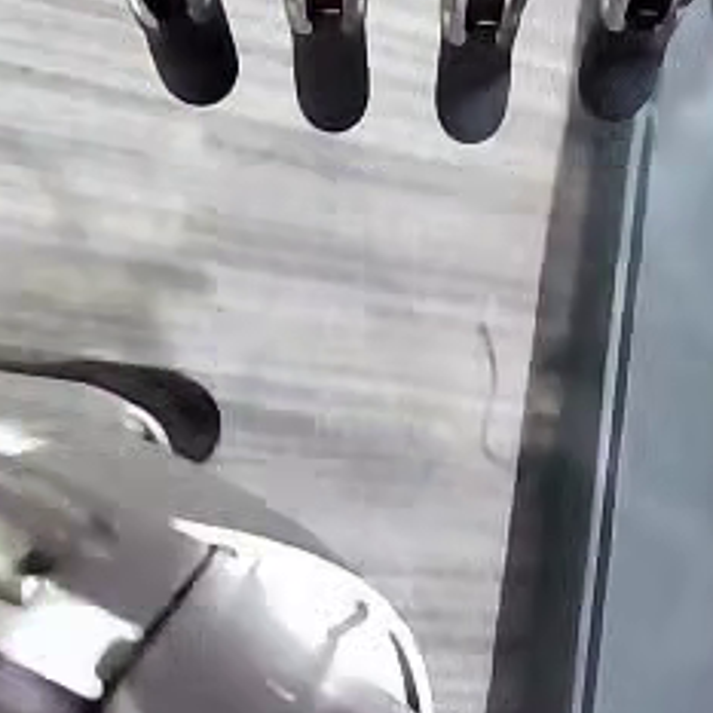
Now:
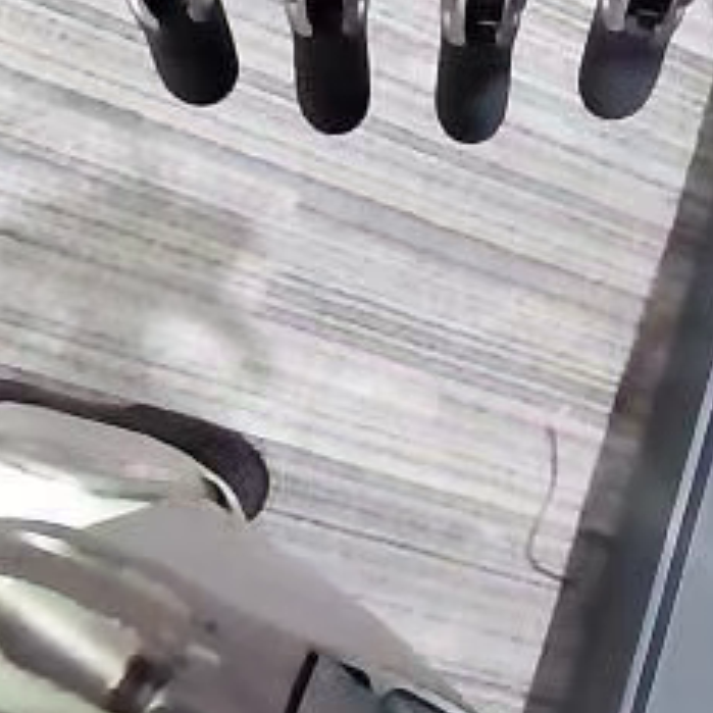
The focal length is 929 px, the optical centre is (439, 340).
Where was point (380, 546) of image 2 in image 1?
[340, 459]
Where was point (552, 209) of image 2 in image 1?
hidden
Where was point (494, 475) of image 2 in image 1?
[437, 376]
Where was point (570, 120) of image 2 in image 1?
hidden
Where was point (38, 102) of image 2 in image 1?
out of view
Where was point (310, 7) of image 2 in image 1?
on the gripper
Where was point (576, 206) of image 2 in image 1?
hidden
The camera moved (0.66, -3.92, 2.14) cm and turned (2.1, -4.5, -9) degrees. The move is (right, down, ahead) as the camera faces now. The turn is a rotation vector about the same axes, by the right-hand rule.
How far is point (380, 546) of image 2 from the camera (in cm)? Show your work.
Match in image 1: (340, 459)
Lens distortion: small
With the camera's turn undone = (340, 459) rotated by (-2.1, 4.5, 9) degrees = (393, 482)
Shift in y = 482 - 546 = -64 px
Pixels from centre = 482 - 340 = 142 px
Depth = (focal length * move down - pixels from centre * move ahead) / shift = (929 * (-3.92) - 142 * 2.14) / (-64) = (-3641.68 - 303.88) / (-64) = -3945.56 / (-64) = 61.6 cm
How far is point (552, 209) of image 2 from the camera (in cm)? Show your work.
Match in image 1: hidden, so can't triangulate
Estimated depth ~ 64.2 cm
